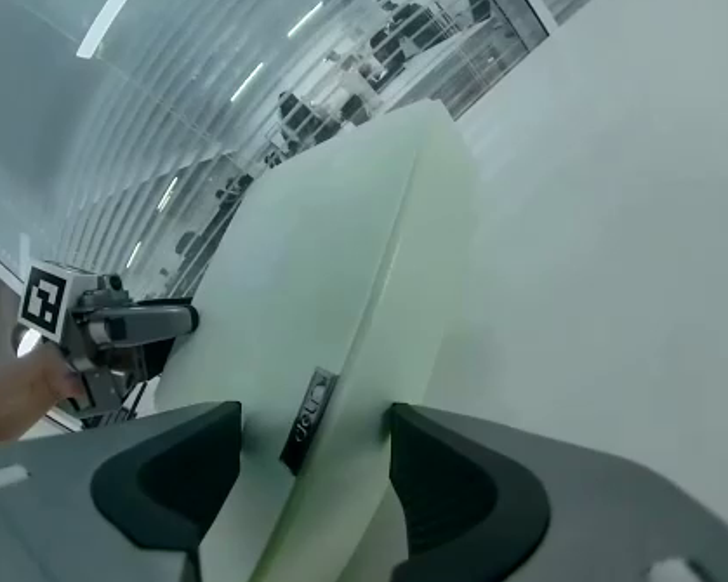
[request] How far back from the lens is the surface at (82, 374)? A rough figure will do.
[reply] approximately 6 in
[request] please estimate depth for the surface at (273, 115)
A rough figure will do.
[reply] approximately 12 in
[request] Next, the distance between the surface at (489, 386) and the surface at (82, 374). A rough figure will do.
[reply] approximately 13 in
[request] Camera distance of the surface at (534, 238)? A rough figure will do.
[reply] approximately 7 in
